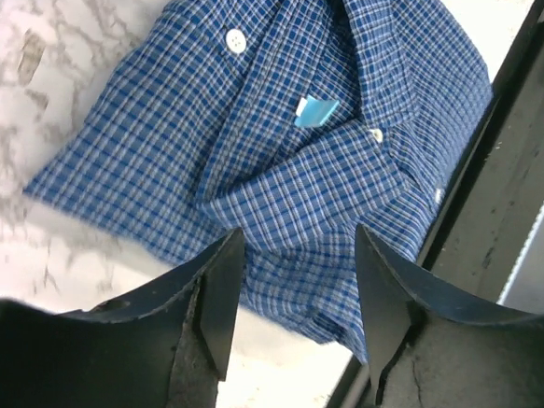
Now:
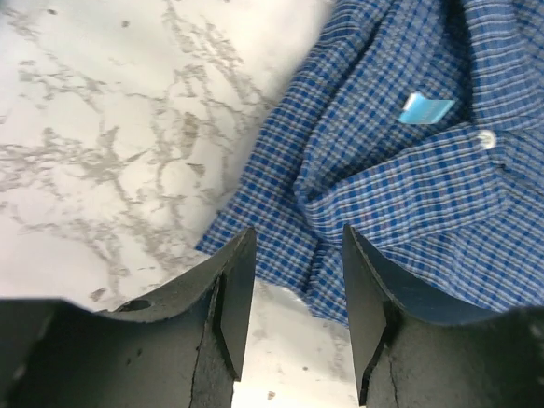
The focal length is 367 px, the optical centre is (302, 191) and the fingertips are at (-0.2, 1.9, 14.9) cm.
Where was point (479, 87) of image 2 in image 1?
[366, 91]
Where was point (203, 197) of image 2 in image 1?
[45, 133]
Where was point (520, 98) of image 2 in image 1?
[400, 95]
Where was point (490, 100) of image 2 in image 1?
[376, 101]
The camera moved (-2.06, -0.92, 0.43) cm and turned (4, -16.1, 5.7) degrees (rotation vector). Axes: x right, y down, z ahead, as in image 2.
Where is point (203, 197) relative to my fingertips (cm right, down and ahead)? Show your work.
Same point in image 1: (45, 133)
Lens distortion: small, but the parallax is too slight for a reliable depth
Estimated depth ≈ 22.0 cm
Right of the camera = (x − centre x) × depth / focal length = (203 − 302) × 22.0 / 367 = -5.9 cm
Down from the camera = (y − centre y) × depth / focal length = (197 − 191) × 22.0 / 367 = 0.4 cm
Offset = (right, down, depth) − fingertips = (-5.9, 0.4, 22.0) − (-0.2, 1.9, 14.9) = (-5.7, -1.5, 7.1) cm
Between the fingers? no
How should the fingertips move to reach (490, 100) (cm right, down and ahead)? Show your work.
Same point in image 1: (376, 101)
Lens distortion: small
Corrected for the turn = (376, 101) rotated by (-4, 16.1, -5.7) degrees = (481, 107)
Parallax in x = 481 − 490 = -9 px, too small to triangulate
Estimated depth ≈ 20.3 cm
Right of the camera = (x − centre x) × depth / focal length = (490 − 302) × 20.3 / 367 = 10.4 cm
Down from the camera = (y − centre y) × depth / focal length = (100 − 191) × 20.3 / 367 = -5.0 cm
Offset = (right, down, depth) − fingertips = (10.4, -5.0, 20.3) − (-0.2, 1.9, 14.9) = (10.6, -6.9, 5.4) cm
Between the fingers? no
